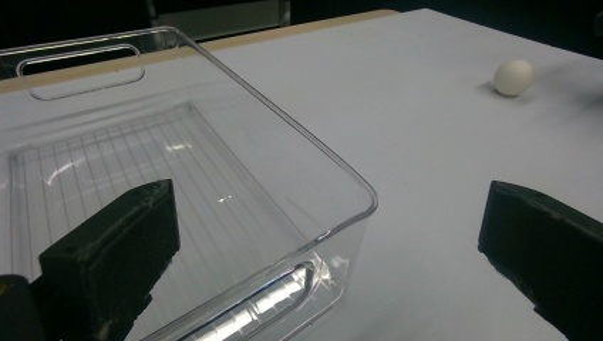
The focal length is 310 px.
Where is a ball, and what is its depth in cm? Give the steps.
Pixel: (514, 78)
Endpoints: (498, 67), (527, 87)
Size in the image = √((527 − 498)² + (87 − 67)²) = 35 px
Physical size ≈ 3.9 cm
Depth = focal length × physical size ÷ size in the image = 310 × 3.9 ÷ 35 = 34.5 cm
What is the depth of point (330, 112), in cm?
33.7
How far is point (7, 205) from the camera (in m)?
0.222
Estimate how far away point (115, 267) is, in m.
0.062
